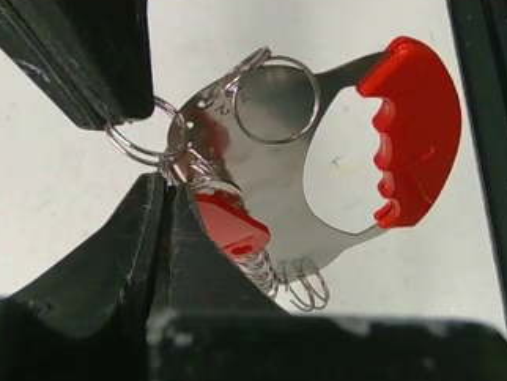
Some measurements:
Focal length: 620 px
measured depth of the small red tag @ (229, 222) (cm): 17
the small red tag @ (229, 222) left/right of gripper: right
